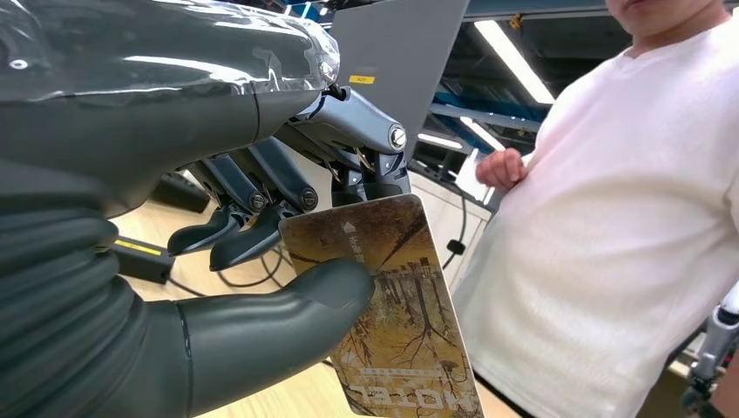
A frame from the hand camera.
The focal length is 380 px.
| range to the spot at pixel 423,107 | 50.7 centimeters |
